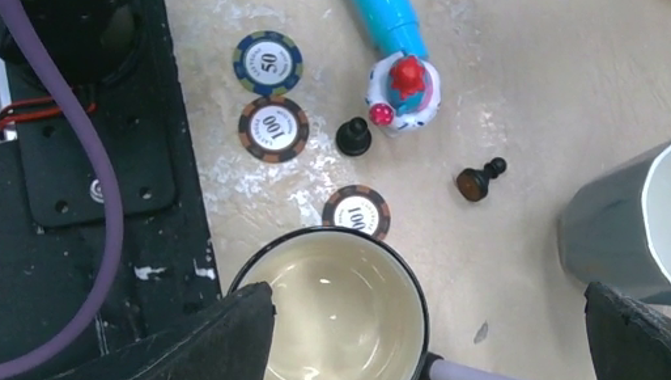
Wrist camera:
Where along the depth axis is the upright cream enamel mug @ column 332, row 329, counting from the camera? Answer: approx. 31.8 centimeters
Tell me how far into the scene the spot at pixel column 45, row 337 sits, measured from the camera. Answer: approx. 30.9 centimeters
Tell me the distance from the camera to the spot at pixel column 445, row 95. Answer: approx. 35.7 centimeters
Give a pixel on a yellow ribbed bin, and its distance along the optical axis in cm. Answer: not in the image
